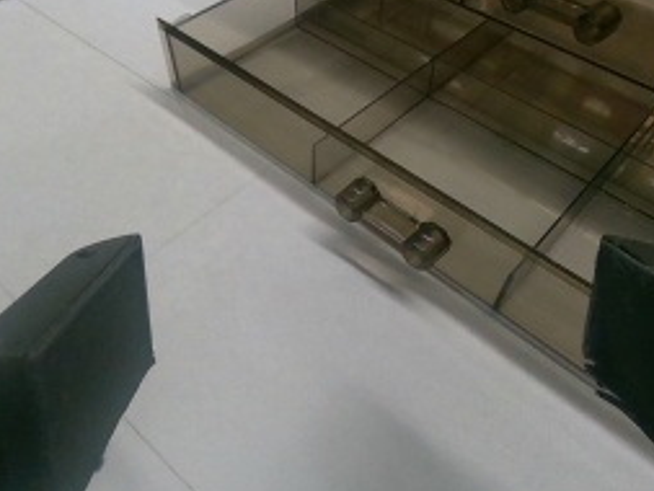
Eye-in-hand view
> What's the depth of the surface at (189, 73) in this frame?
8.1 in
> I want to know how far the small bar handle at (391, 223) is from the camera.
6.4 in
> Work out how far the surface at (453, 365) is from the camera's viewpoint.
6.1 in
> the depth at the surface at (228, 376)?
5.9 in
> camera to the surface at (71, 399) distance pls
2.7 in
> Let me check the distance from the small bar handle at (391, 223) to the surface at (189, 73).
3.9 in
